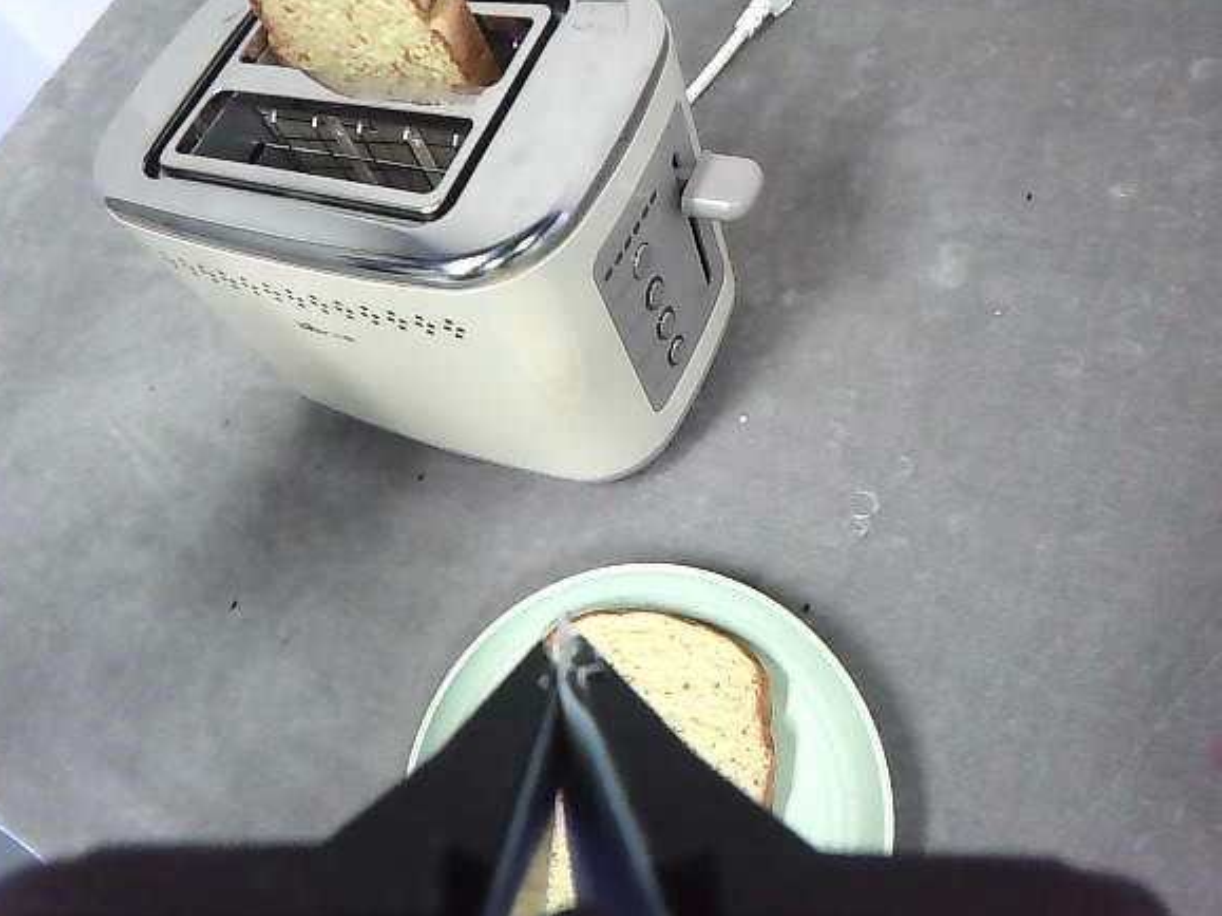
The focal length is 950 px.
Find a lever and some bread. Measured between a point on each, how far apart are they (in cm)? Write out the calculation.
Lever: pixel (720, 184), depth: about 37.9 cm
Bread: pixel (695, 684), depth: about 39.9 cm
Offset across the image: about 20.4 cm
Depth offset = 39.9 - 37.9 = 2.0 cm
Distance = sqrt(offset across the image^2 + depth offset^2) = sqrt(20.4^2 + 2.0^2) = 20.5 cm
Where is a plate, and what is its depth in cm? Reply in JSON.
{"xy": [832, 760], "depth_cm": 38.5}
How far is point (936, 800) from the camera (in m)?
0.37
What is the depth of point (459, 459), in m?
0.52
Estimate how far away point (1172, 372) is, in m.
0.42
